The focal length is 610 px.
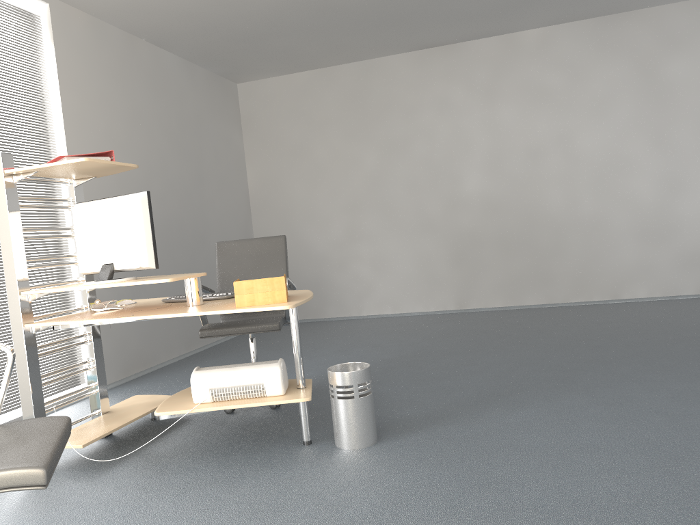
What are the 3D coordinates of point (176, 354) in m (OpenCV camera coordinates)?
(-1.63, 0.86, 5.69)

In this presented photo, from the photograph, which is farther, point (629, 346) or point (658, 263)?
point (658, 263)

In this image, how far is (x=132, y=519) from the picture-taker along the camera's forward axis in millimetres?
2328

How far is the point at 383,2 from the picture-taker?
208 inches

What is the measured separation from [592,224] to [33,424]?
19.5 feet

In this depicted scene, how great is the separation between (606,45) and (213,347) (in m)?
5.13

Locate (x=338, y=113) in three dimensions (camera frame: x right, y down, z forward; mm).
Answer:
(-141, -1750, 7135)

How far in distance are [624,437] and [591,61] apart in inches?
192

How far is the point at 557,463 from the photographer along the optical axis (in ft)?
8.00

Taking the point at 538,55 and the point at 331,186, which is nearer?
the point at 538,55

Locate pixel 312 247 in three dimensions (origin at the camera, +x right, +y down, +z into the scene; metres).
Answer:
(-0.45, -0.19, 7.34)

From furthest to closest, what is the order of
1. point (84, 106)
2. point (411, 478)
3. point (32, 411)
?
1. point (84, 106)
2. point (32, 411)
3. point (411, 478)

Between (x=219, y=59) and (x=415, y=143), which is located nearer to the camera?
(x=219, y=59)

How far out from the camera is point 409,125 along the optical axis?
22.7ft

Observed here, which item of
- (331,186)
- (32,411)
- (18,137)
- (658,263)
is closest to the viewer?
(32,411)

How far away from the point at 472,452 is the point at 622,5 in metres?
5.24

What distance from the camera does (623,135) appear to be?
632 centimetres

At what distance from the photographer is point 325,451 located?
9.35 feet

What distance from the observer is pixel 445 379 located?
397cm

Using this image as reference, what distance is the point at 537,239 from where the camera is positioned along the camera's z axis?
662 centimetres

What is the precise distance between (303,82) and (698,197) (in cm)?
449

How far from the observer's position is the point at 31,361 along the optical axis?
2.96 meters

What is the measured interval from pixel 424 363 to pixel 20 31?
12.3 ft
